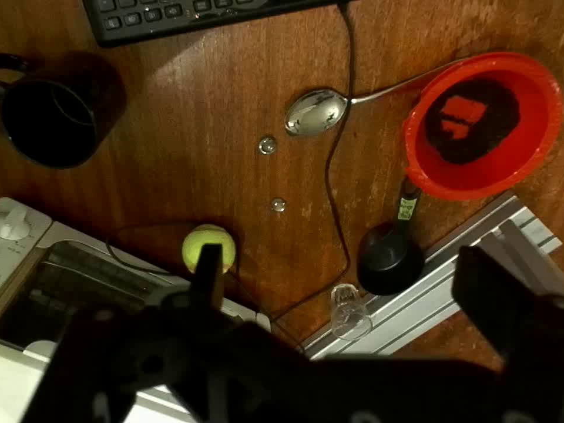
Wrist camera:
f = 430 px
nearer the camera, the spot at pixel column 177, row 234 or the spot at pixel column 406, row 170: The spot at pixel column 406, row 170.
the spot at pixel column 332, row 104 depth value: 43 cm.
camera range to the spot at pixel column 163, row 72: 43 cm.
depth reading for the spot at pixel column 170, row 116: 45 cm.
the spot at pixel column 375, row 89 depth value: 45 cm.
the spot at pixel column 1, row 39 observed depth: 40 cm.
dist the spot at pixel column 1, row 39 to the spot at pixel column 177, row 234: 28 cm.
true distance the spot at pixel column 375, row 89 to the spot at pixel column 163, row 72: 22 cm.
